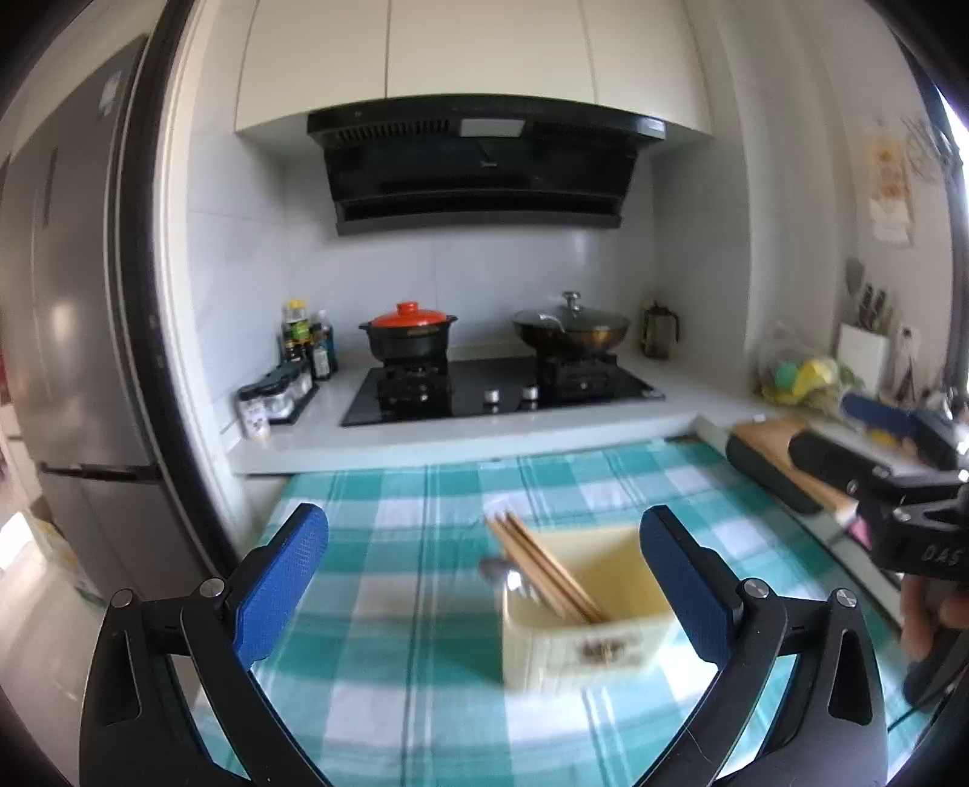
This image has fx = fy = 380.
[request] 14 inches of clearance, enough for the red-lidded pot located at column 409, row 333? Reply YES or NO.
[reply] YES
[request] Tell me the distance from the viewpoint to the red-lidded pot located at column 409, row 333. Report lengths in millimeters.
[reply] 851
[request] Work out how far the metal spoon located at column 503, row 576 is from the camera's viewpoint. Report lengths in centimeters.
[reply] 30.1
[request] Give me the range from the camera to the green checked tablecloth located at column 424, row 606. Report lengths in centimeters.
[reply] 40.3
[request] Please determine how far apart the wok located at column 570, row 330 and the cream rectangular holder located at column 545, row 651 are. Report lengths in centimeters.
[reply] 70.3
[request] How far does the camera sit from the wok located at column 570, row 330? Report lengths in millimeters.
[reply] 831
